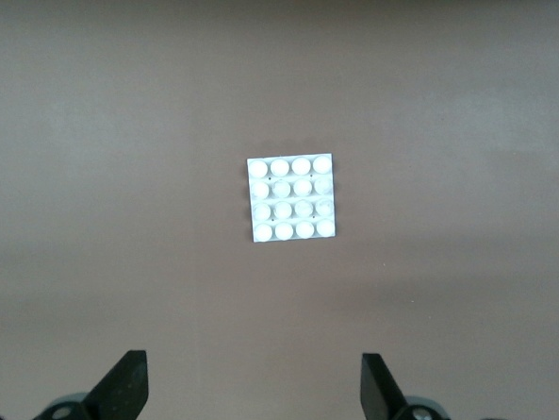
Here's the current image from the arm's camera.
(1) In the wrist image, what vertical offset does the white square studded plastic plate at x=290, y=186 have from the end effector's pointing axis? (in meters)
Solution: In the gripper's frame, the white square studded plastic plate at x=290, y=186 sits relative to its pointing line, up or down, at 0.077 meters up.
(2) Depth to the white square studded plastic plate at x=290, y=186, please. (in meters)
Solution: The scene depth at the white square studded plastic plate at x=290, y=186 is 0.554 meters.
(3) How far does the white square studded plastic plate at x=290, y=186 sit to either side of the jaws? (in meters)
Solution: The left/right displacement of the white square studded plastic plate at x=290, y=186 relative to the tool tip is 0.029 meters to the right.
